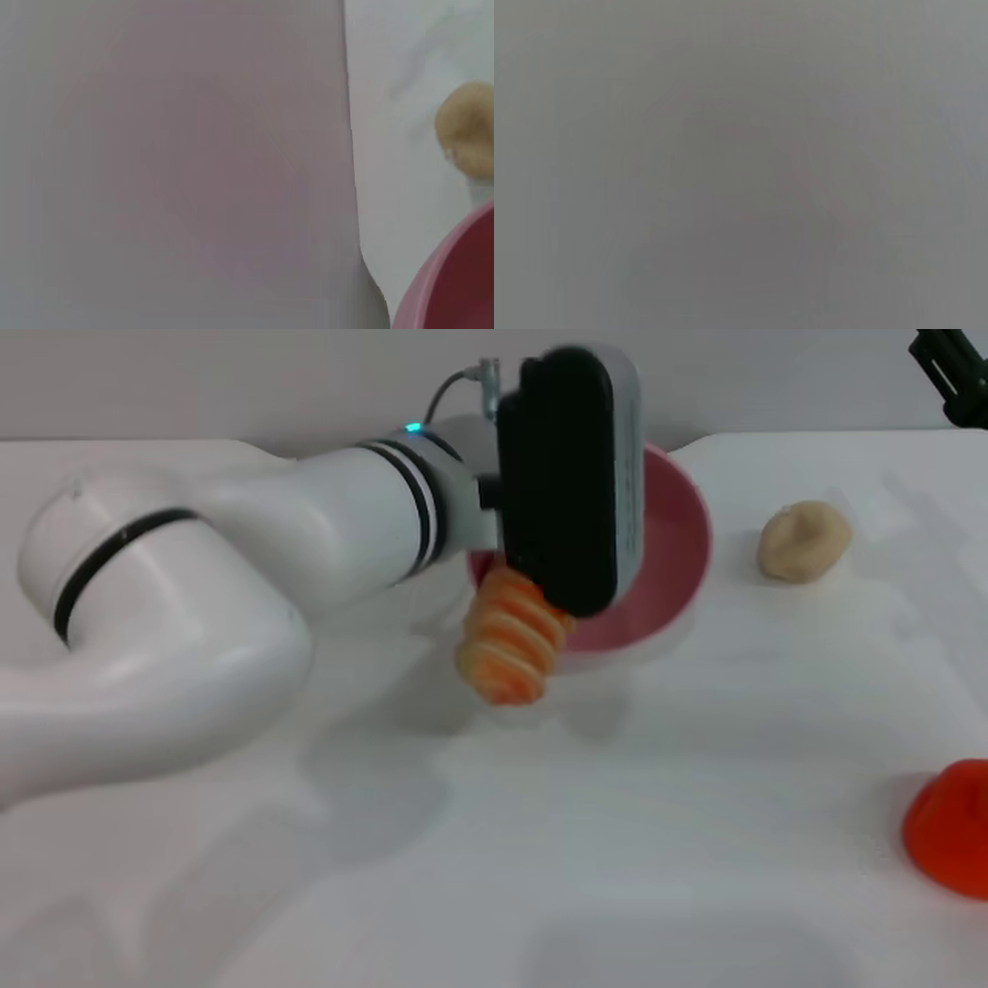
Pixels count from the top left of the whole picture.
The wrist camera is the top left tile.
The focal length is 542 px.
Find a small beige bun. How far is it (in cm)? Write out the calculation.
Pixel: (486, 129)
Opposite edges: (484, 82), (484, 179)
Size in pixels = 179 - 82 = 97 px
True size ≈ 5.9 cm
Distance from the camera = focal length · true size / size in pixels = 542 · 5.9 / 97 = 33.0 cm
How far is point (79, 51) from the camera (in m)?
0.384
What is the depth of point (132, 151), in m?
0.372
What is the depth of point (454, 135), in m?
0.335
